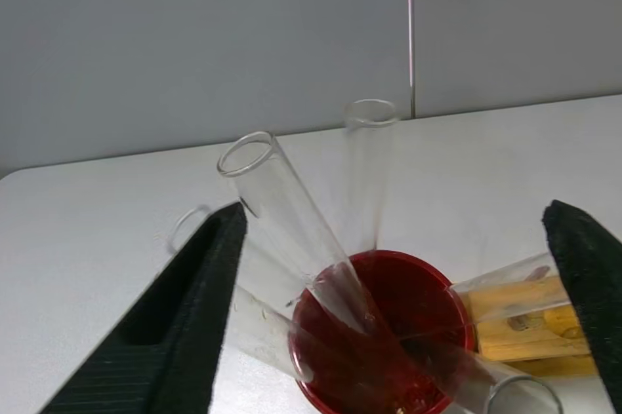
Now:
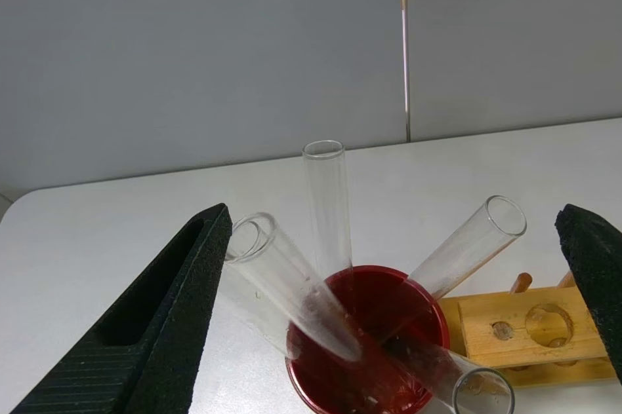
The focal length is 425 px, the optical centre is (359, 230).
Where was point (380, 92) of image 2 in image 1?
[383, 64]
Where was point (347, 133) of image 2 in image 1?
[348, 109]
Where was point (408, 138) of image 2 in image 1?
[413, 114]
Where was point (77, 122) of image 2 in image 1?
[60, 96]
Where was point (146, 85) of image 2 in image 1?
[132, 55]
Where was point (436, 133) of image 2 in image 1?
[443, 110]
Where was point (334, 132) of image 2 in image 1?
[335, 109]
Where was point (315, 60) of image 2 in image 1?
[314, 28]
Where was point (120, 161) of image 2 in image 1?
[108, 139]
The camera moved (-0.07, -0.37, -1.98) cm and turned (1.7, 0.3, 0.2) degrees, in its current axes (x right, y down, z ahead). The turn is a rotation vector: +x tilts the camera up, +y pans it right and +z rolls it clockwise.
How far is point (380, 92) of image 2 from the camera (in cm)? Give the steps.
In image 1: (383, 64)
Lens distortion: small
Without the rotation = (383, 64) rotated by (-1.7, -0.3, -0.2) degrees = (380, 78)
Parallax in y = 78 - 92 = -14 px
Pixels from centre = 78 - 230 = -152 px
Depth = (focal length × move down - pixels from centre × move ahead) / parallax = (425 × (-0.37) - (-152) × (-1.98)) / (-14) = (-157.25 - 300.96) / (-14) = -458.21 / (-14) = 32.7 cm
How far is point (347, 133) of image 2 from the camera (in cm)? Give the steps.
In image 1: (348, 109)
Lens distortion: small
Without the rotation = (348, 109) rotated by (-1.7, -0.3, -0.2) degrees = (345, 123)
Parallax in y = 123 - 133 = -10 px
Pixels from centre = 123 - 230 = -107 px
Depth = (focal length × move down - pixels from centre × move ahead) / parallax = (425 × (-0.37) - (-107) × (-1.98)) / (-10) = (-157.25 - 211.86) / (-10) = -369.11 / (-10) = 36.9 cm
